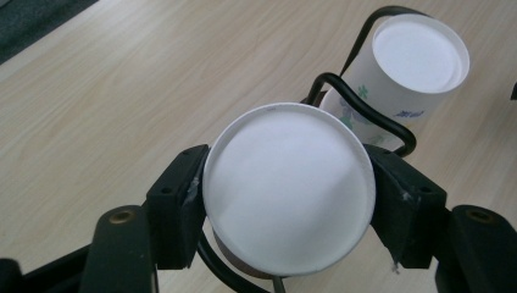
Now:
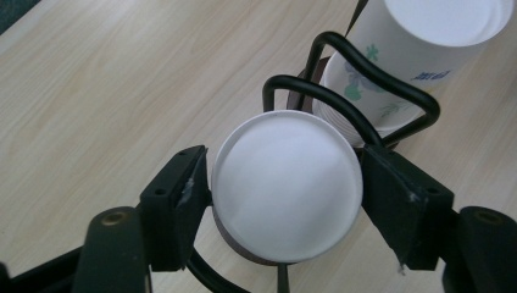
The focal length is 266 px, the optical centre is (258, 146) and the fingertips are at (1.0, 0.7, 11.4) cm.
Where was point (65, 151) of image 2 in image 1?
[74, 160]
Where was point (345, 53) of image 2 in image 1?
[341, 90]
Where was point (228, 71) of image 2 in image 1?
[234, 96]
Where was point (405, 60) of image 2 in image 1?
[389, 100]
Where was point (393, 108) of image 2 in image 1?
[379, 138]
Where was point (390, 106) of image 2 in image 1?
[377, 137]
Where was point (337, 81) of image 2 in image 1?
[332, 112]
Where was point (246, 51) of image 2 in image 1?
[251, 80]
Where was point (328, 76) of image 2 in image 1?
[325, 107]
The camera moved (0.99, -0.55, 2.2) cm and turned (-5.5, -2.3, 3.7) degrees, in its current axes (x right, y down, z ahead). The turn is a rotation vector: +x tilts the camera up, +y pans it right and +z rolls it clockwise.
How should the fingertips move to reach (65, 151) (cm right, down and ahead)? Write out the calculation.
Match in image 1: (74, 160)
Lens distortion: small
Without the rotation = (74, 160) rotated by (5.5, 2.3, -3.7) degrees = (90, 146)
Parallax in x = 90 - 65 = 25 px
Pixels from centre = 90 - 258 = -168 px
Depth = (focal length · move right - pixels from centre · move ahead) / parallax = (266 · 0.99 - (-168) · 2.2) / 25 = (263.34 - (-369.6)) / 25 = 632.94 / 25 = 25.3 cm
Right of the camera ≈ -18.7 cm
Down from the camera ≈ 0.5 cm
Offset = (right, down, depth) - fingertips = (-18.7, 0.5, 25.3) - (1.0, 0.7, 11.4) = (-19.7, -0.2, 13.9) cm
Is that point where the fingertips would close? no
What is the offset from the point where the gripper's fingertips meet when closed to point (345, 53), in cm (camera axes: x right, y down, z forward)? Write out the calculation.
Match in image 1: (341, 90)
Lens distortion: small
Without the rotation = (341, 90) rotated by (5.5, 2.3, -3.7) degrees = (350, 56)
Parallax in x = 350 - 345 = 5 px, too small to triangulate
Estimated depth ≈ 11.9 cm
Right of the camera = (x - centre x) · depth / focal length = (345 - 258) · 11.9 / 266 = 3.9 cm
Down from the camera = (y - centre y) · depth / focal length = (53 - 146) · 11.9 / 266 = -4.2 cm
Offset = (right, down, depth) - fingertips = (3.9, -4.2, 11.9) - (1.0, 0.7, 11.4) = (2.9, -4.9, 0.5) cm
Is that point where the fingertips would close? no
